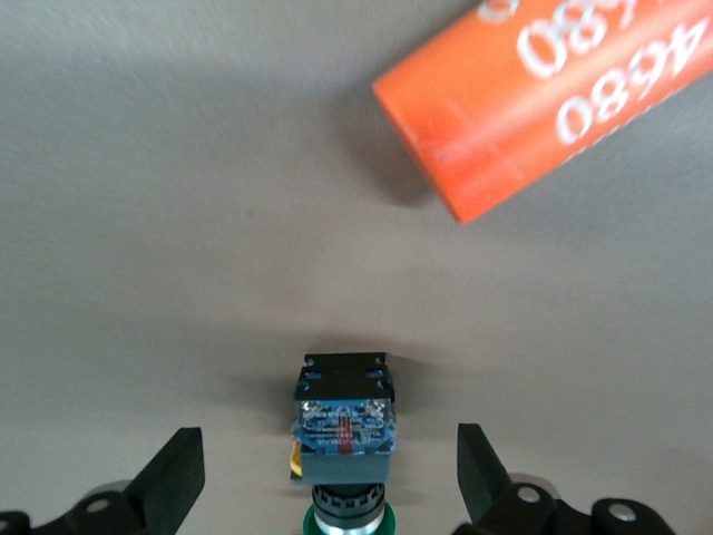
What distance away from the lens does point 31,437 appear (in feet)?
0.593

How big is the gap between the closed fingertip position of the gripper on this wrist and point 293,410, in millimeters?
24

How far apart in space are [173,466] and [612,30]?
6.19 inches

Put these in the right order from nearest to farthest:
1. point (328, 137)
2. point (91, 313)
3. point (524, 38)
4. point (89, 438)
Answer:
point (524, 38)
point (328, 137)
point (91, 313)
point (89, 438)

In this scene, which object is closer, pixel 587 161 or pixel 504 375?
pixel 587 161

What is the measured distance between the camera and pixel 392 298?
0.528ft

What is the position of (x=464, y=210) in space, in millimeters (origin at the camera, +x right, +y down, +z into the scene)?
(27, -16, 111)

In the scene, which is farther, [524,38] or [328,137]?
[328,137]

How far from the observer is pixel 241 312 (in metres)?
0.162

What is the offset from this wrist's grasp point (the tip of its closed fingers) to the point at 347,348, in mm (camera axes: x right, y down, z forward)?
(5, -33, 5)

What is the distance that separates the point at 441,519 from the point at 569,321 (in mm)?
115

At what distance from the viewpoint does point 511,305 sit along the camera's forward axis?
0.163 metres

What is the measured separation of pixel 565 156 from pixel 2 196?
0.575 feet

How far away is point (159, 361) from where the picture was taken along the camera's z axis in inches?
6.65

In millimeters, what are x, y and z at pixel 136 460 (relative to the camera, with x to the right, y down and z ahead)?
(-98, 82, 187)

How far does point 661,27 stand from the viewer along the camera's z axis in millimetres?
91

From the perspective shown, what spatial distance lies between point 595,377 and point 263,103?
0.164 metres

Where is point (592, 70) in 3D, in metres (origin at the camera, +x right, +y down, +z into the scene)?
(0.051, -0.044, 0.094)

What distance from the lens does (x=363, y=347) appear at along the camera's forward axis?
0.554 ft

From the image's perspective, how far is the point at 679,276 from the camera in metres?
0.160

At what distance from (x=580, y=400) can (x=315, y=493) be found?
0.379 ft

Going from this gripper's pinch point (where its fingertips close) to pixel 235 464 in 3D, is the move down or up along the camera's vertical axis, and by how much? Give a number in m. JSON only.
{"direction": "down", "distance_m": 0.022}

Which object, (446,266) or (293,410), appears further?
(293,410)

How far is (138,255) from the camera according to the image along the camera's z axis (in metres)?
0.152

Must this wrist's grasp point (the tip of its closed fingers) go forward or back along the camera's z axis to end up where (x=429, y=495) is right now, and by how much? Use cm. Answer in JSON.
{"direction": "forward", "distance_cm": 3.5}

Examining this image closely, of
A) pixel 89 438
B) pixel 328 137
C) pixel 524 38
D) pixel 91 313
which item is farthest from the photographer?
pixel 89 438

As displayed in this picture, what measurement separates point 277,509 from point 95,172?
163 mm
